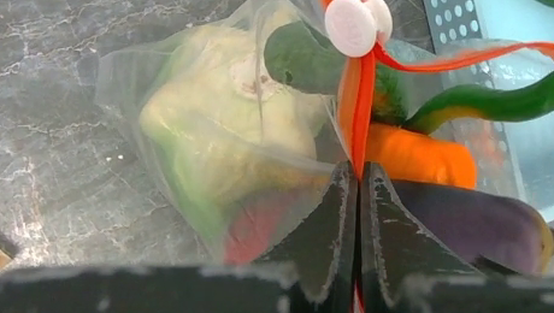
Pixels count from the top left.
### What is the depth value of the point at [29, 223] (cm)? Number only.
35.6

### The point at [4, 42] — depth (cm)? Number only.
35.0

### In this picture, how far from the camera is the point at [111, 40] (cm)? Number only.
36.3

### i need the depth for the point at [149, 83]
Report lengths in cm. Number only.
36.4

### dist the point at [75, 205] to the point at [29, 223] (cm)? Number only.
2.7

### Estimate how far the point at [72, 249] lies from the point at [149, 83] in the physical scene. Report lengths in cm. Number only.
11.6

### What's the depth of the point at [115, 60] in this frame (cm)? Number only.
36.3

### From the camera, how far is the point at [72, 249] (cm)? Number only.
36.1

